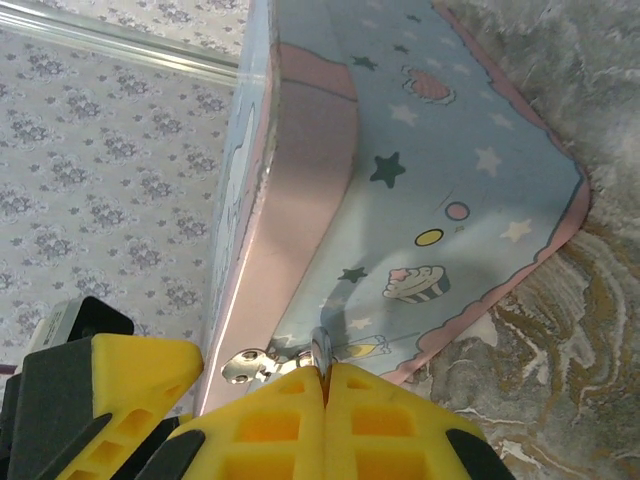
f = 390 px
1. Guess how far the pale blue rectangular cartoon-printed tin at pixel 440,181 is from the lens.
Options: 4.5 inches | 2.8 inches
2.8 inches
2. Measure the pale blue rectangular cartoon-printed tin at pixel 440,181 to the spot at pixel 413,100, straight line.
0.8 inches.
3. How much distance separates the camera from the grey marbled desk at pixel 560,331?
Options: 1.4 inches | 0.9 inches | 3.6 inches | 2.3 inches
3.6 inches
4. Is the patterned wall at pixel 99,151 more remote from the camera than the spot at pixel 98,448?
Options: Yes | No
Yes
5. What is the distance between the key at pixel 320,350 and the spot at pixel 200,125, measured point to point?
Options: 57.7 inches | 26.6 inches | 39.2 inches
26.6 inches
